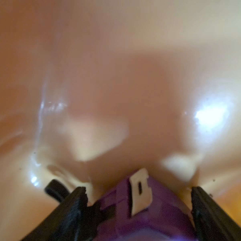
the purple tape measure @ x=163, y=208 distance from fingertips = 3.0 cm
